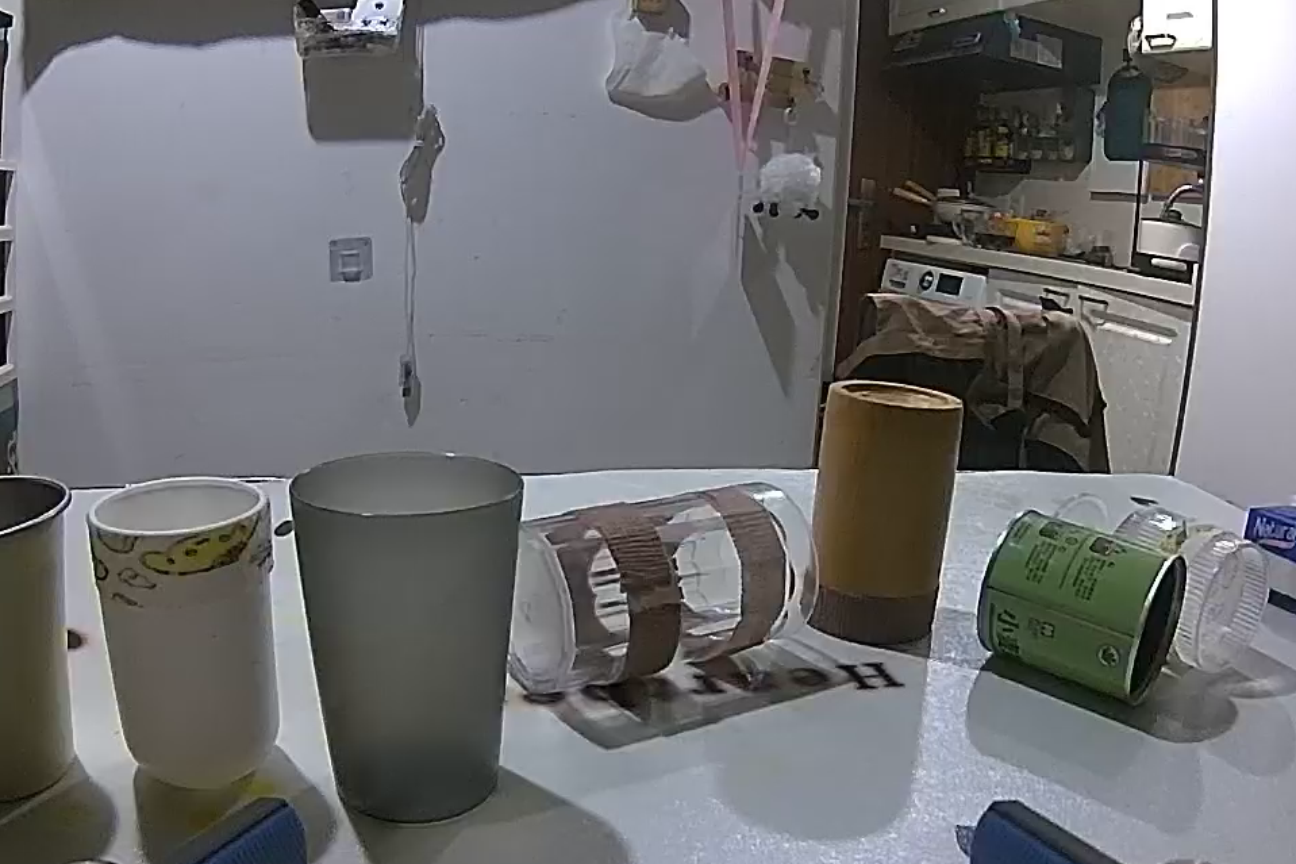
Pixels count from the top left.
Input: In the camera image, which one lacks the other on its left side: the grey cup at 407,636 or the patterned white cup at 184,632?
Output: the patterned white cup
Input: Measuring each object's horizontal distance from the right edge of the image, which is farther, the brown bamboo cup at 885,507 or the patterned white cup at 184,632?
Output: the patterned white cup
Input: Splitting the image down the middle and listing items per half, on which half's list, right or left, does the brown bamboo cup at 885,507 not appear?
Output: left
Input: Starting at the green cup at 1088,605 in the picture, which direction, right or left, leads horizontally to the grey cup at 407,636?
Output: left
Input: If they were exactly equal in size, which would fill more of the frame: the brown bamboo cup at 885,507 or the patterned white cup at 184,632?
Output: the patterned white cup
